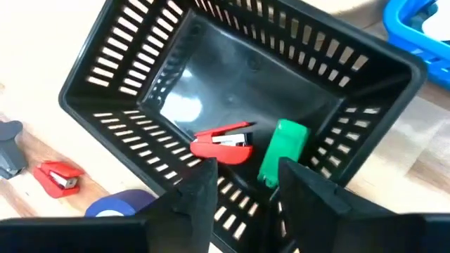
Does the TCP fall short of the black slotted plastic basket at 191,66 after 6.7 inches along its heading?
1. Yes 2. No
2.
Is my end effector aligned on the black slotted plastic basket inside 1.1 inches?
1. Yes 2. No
2.
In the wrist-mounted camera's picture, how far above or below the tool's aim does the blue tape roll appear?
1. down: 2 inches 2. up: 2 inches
1.
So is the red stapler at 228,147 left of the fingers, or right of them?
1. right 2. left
2.
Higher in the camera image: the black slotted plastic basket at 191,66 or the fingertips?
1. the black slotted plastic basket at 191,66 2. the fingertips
1.
